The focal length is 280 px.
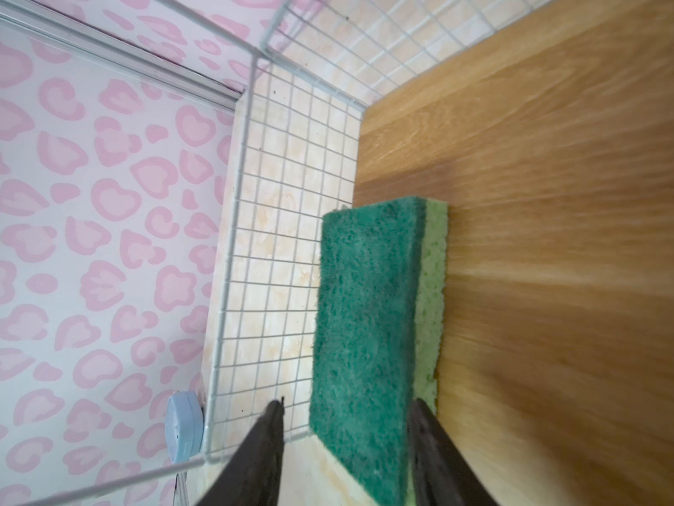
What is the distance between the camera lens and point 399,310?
113 mm

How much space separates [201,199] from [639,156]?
647 mm

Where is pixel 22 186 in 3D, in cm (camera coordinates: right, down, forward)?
(-49.9, -9.9, 46.2)

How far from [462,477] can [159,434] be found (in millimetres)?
769

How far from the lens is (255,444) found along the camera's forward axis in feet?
0.241

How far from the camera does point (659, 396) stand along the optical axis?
0.067m

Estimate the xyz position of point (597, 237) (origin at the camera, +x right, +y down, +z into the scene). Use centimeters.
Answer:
(7.6, -0.4, 8.0)

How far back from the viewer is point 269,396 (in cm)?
28.5

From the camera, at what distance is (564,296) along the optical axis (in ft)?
0.281

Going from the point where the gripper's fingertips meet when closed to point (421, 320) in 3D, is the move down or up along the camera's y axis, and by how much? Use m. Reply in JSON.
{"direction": "up", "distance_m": 0.026}

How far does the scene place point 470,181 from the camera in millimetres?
116

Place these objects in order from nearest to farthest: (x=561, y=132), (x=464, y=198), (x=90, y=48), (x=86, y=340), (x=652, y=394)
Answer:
(x=652, y=394) → (x=561, y=132) → (x=464, y=198) → (x=90, y=48) → (x=86, y=340)

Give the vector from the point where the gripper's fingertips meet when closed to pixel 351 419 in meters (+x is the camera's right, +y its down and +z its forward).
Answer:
(0.005, 0.022, 0.038)

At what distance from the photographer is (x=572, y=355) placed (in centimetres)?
8.2

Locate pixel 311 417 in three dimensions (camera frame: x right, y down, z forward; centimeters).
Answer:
(-1.4, 8.7, 16.0)

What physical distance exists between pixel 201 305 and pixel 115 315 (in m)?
0.149

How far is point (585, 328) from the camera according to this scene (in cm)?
8.0

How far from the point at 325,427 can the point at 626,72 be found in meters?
0.175

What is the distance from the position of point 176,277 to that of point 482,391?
62.7cm

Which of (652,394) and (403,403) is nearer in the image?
(652,394)

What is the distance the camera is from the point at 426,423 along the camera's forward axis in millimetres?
78

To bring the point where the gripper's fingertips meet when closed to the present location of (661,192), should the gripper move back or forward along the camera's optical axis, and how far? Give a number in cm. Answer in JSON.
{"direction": "back", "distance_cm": 2.3}

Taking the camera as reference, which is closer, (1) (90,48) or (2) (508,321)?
(2) (508,321)

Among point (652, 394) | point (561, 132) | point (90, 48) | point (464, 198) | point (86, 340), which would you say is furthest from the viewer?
point (86, 340)

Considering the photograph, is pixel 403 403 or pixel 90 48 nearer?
pixel 403 403

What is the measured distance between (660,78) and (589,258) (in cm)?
4.7

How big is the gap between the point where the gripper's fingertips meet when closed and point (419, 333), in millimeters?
42
